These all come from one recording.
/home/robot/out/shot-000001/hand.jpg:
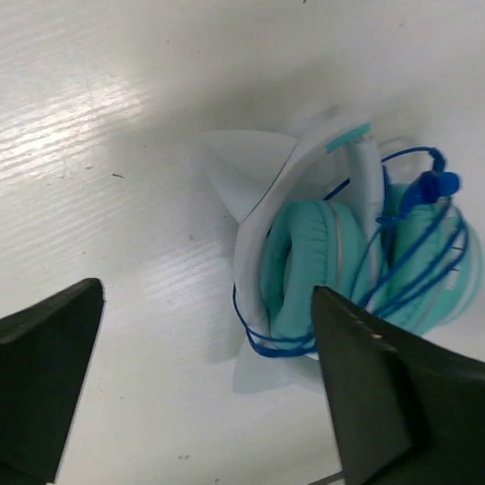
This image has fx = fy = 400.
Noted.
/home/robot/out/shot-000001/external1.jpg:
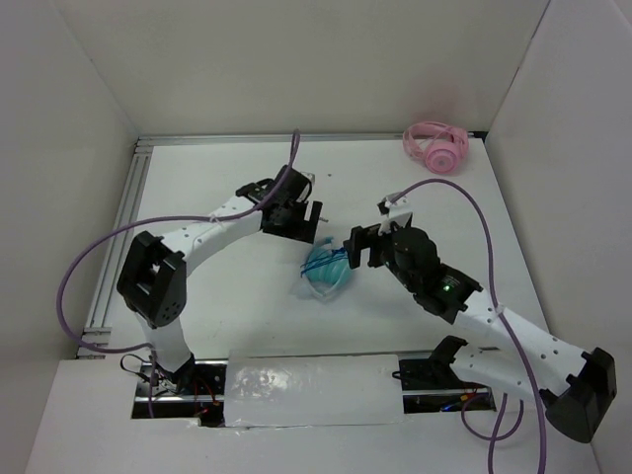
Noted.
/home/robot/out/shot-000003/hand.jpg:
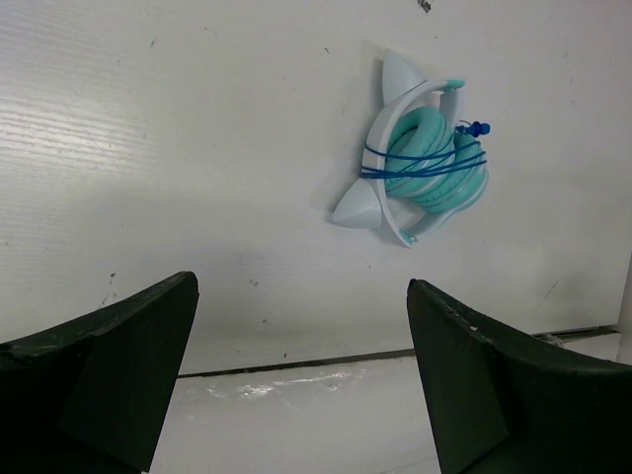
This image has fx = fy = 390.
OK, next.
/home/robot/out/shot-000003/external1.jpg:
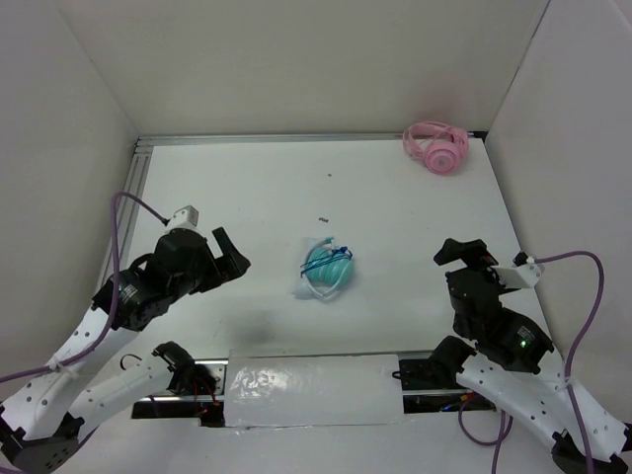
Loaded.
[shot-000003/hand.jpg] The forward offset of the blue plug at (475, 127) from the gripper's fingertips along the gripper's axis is 248 mm.
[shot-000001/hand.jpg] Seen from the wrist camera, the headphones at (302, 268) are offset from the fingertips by 44 mm right.
